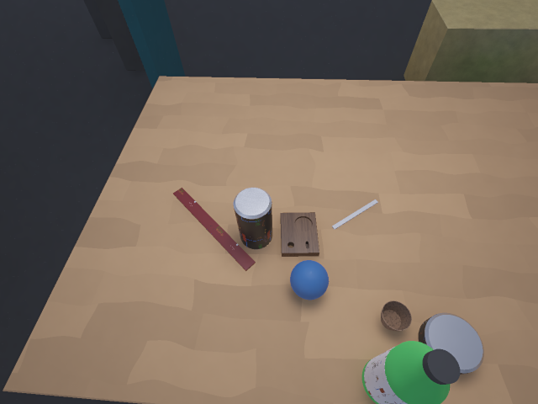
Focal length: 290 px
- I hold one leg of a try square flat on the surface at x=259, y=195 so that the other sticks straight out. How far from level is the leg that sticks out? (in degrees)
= 90
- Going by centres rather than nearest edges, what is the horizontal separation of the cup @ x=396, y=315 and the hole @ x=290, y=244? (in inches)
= 8.4
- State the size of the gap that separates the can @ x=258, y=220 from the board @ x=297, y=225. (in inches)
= 0.6
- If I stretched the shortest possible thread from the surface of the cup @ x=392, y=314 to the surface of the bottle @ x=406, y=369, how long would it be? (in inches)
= 1.5
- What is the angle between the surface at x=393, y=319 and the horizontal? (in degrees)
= 0
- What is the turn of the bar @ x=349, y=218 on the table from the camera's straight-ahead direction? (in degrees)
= 59
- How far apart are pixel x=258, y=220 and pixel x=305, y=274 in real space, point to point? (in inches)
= 4.7
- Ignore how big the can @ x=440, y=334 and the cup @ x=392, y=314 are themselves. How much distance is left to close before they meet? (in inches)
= 0.9
